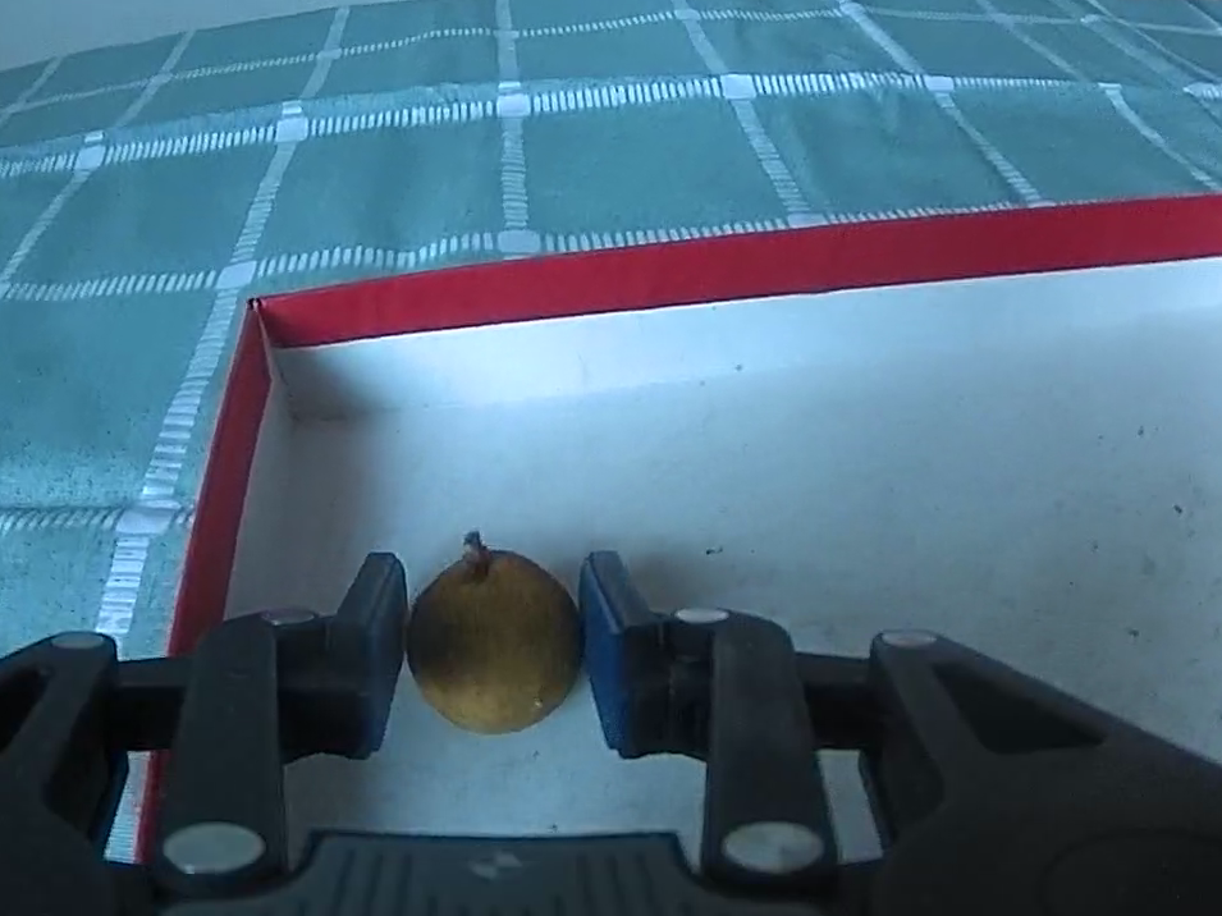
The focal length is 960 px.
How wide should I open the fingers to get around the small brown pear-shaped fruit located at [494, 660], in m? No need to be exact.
It's about 0.03 metres across.
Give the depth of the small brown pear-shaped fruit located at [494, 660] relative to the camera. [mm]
Maybe 144 millimetres.
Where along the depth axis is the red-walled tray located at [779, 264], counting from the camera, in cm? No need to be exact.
It's roughly 22 centimetres from the lens.
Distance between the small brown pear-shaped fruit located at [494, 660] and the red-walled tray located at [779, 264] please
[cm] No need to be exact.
approx 12 centimetres
